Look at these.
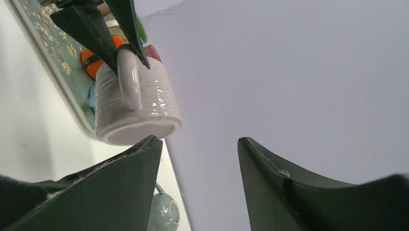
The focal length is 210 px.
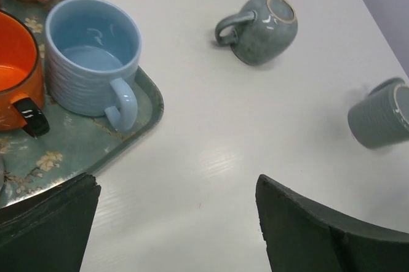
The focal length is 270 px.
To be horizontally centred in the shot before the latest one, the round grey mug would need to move right.
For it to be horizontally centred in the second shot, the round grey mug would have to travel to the left.
